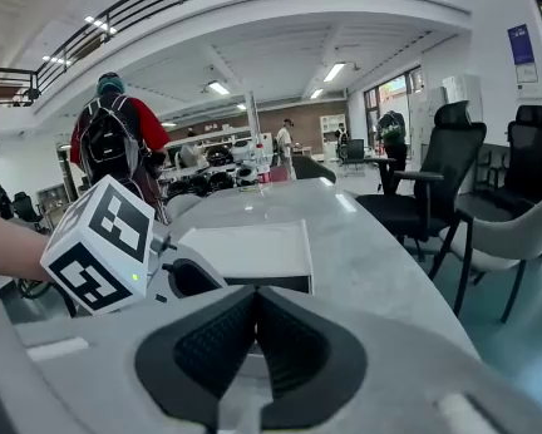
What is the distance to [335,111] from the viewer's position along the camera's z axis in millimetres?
4396

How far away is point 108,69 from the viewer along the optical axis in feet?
5.368

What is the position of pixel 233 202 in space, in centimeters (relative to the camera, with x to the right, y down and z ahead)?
(-16.1, -6.2, 81.1)

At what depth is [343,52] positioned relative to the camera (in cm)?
275.6

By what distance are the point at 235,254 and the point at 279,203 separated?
0.425 m

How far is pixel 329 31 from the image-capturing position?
6.728 ft

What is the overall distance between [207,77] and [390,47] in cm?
377.2

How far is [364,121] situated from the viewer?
167.03 inches

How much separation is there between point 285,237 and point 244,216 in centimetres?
34.1

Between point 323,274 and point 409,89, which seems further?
point 409,89

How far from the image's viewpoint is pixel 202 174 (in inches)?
98.48

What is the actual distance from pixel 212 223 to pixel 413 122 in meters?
4.033

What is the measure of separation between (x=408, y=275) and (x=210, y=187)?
243.6 centimetres

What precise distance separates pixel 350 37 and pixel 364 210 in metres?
3.533

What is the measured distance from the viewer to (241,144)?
2171 millimetres

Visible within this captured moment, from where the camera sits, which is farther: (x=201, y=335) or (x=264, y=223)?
(x=264, y=223)

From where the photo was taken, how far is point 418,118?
8.706ft

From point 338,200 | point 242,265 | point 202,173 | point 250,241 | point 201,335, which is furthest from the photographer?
point 202,173

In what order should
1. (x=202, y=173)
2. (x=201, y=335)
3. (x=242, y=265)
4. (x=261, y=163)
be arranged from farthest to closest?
1. (x=202, y=173)
2. (x=261, y=163)
3. (x=242, y=265)
4. (x=201, y=335)

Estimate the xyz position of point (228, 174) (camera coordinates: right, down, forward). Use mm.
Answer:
(-600, -596, 2605)

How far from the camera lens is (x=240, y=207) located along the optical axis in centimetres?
73.9

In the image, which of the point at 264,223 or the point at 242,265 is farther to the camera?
the point at 264,223

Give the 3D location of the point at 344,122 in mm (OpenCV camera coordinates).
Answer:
(1963, -2441, 4431)
